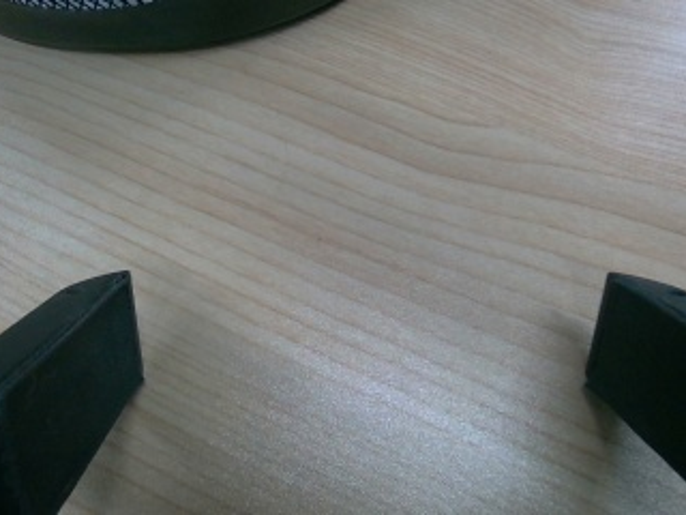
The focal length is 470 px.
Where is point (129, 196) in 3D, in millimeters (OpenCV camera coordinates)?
(-53, -15, 113)

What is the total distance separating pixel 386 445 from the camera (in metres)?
0.091

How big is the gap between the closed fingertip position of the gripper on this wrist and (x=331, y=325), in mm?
16

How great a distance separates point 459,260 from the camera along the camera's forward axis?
109 millimetres

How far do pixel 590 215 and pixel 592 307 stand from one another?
0.024m

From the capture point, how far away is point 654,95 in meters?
0.133

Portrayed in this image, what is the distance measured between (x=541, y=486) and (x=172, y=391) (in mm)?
74

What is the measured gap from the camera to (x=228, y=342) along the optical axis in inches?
3.86

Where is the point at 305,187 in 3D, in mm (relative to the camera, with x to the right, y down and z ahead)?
(-9, -17, 116)

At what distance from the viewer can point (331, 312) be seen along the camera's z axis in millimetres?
102

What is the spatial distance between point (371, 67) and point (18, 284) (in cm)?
10.7

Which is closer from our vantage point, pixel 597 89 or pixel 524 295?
pixel 524 295

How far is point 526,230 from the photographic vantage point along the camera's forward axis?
0.371 ft

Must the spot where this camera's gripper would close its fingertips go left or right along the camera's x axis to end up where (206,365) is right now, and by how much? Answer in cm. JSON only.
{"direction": "left", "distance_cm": 3.2}

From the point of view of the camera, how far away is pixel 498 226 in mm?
113

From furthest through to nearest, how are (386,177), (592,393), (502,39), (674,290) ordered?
(502,39) > (386,177) > (592,393) > (674,290)

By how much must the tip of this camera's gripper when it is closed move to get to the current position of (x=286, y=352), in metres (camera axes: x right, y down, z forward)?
(-0.015, 0.014, -0.015)

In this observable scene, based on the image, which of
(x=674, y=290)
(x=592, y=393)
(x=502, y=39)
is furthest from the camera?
(x=502, y=39)

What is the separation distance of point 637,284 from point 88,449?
0.287ft

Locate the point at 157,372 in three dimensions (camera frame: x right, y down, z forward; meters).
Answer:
(-0.039, 0.024, 0.095)

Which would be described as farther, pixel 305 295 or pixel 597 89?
pixel 597 89

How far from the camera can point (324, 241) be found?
4.31 inches

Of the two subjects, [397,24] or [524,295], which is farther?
[397,24]

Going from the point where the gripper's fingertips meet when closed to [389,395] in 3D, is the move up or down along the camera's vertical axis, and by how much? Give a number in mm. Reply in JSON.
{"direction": "down", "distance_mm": 22}

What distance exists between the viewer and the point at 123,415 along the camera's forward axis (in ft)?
0.296

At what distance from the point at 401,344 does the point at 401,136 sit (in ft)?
0.183

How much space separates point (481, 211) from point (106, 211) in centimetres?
9.1
